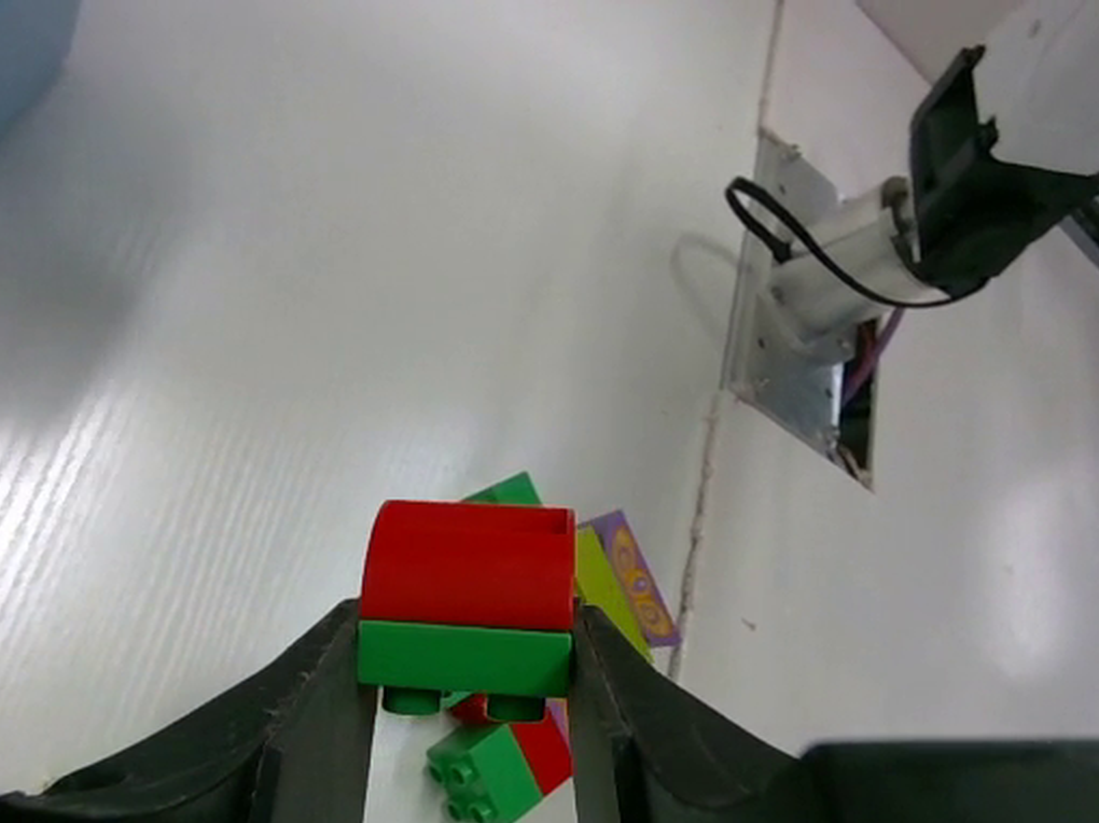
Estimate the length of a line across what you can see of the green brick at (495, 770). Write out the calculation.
Real size ≈ 3.2 cm
Edges: (447, 795), (522, 757)
Size in pixels = sqrt((522 - 447)^2 + (795 - 757)^2) = 84 px
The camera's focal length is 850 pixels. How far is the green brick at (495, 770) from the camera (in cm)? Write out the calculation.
Distance from the camera = focal length * real size / size in pixels = 850 * 3.2 / 84 = 32.4 cm
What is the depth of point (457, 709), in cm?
32.3
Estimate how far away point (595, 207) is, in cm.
43.7
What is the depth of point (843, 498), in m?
0.496
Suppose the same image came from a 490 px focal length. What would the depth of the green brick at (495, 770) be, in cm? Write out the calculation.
Distance from the camera = focal length * real size / size in pixels = 490 * 3.2 / 84 = 18.7 cm
